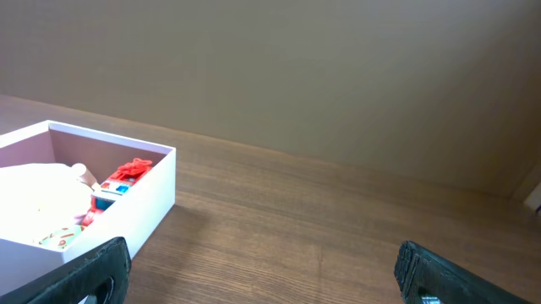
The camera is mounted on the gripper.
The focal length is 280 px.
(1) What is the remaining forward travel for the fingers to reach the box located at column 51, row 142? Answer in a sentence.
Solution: The gripper's remaining advance to be level with the box located at column 51, row 142 is 11.1 in.
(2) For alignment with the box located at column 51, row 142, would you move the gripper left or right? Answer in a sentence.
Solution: The box located at column 51, row 142 lies to the gripper's left.
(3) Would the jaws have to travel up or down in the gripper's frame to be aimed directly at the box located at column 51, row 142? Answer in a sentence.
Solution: For pointing at the box located at column 51, row 142, the required vertical shift in gripper coordinates is down.
